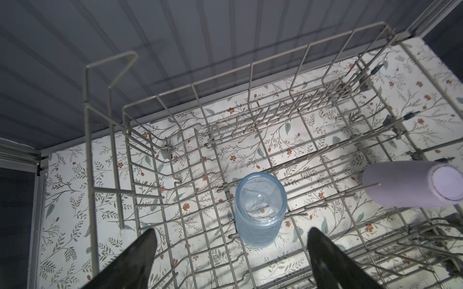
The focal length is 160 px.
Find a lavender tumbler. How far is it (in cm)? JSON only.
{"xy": [399, 191], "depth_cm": 25.7}
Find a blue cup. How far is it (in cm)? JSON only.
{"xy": [261, 204], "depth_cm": 20.0}
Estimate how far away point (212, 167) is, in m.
0.396
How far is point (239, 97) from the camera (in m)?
0.454
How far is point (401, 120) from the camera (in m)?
0.299
